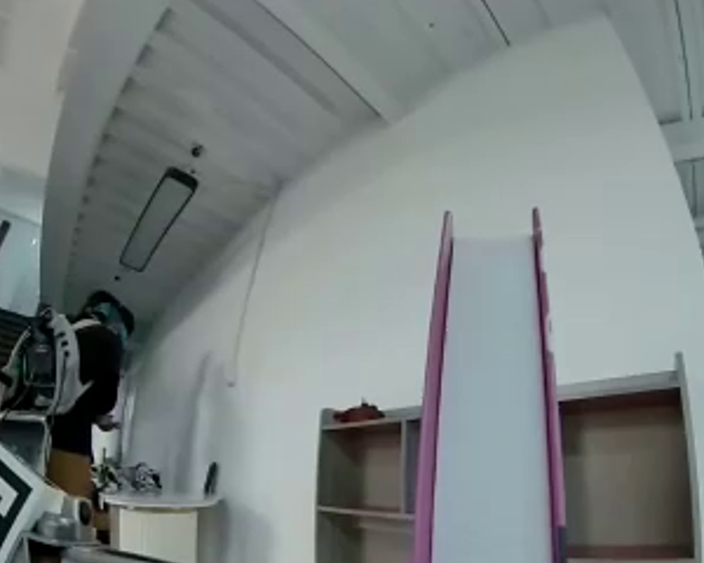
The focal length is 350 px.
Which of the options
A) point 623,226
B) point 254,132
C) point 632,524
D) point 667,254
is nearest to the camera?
point 632,524

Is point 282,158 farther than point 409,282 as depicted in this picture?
Yes

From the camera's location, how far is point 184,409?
2.36 metres

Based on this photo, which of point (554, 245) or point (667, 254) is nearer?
point (667, 254)

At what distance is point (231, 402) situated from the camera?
5.875ft

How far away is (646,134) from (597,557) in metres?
1.04

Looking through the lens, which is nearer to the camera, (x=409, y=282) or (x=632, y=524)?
(x=632, y=524)

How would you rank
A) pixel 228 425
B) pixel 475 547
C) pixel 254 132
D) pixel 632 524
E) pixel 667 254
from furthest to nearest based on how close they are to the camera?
pixel 254 132 > pixel 228 425 > pixel 667 254 > pixel 632 524 > pixel 475 547

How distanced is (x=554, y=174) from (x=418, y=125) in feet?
2.72

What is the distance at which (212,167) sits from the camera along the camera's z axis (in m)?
2.46

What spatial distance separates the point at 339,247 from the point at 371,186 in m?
0.30

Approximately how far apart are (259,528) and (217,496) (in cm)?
38.7

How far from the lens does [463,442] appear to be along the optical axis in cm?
7.9

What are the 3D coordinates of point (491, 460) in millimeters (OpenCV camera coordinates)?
(31, 42, 72)

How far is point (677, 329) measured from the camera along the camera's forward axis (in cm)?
49.1

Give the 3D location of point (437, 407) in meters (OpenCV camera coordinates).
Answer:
(0.021, 0.032, 0.088)

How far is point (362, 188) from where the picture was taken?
65.63 inches

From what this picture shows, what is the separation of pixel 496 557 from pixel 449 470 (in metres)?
0.02

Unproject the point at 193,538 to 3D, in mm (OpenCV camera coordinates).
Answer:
(-684, 883, 1169)

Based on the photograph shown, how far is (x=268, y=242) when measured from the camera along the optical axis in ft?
7.35

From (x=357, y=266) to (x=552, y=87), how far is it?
94.0 centimetres

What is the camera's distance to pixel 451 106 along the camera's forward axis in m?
1.51

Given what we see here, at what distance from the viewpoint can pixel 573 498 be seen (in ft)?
1.58
